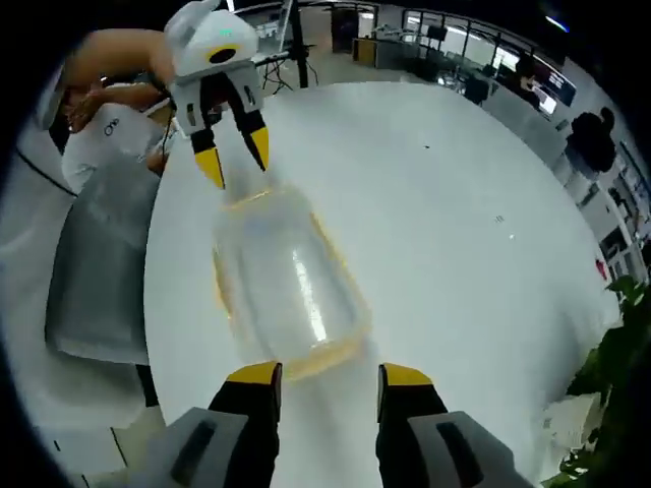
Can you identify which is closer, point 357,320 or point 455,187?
point 357,320

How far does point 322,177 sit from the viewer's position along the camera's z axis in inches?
12.91

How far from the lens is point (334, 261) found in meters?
0.260

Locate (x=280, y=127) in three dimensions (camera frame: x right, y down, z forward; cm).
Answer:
(-10.9, -31.2, 42.0)

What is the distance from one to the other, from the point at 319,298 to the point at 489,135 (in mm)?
704

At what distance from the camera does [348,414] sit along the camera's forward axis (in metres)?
0.181

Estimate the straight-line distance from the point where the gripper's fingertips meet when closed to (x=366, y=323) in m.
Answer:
0.104

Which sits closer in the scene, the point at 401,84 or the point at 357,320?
the point at 357,320

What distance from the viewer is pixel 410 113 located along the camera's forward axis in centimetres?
45.3

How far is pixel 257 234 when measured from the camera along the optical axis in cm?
28.4

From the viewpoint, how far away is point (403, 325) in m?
0.221

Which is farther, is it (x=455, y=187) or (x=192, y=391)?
(x=455, y=187)

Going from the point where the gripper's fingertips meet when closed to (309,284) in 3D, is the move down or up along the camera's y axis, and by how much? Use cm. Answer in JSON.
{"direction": "up", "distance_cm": 2.9}

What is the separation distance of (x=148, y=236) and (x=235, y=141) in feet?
0.934

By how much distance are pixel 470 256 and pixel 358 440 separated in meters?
0.274

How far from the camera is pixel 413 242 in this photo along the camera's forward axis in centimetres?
26.8

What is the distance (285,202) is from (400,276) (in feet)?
0.632

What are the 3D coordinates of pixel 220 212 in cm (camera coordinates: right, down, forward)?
(-17.1, -7.8, 30.7)

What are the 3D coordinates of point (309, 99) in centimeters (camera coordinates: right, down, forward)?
(-5.1, -48.5, 50.3)

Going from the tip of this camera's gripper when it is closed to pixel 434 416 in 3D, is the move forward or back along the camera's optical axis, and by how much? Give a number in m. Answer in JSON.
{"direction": "back", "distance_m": 0.073}

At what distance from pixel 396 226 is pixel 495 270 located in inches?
6.65

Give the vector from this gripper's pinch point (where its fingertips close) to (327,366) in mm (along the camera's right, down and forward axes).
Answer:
(-11, 55, 79)

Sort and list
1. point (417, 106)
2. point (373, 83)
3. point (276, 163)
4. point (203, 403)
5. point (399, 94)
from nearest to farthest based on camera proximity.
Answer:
point (203, 403)
point (276, 163)
point (417, 106)
point (399, 94)
point (373, 83)

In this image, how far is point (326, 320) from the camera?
0.751 feet

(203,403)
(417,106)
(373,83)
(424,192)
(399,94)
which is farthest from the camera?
(373,83)

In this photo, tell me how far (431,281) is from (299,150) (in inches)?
12.69

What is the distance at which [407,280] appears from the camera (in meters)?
0.245
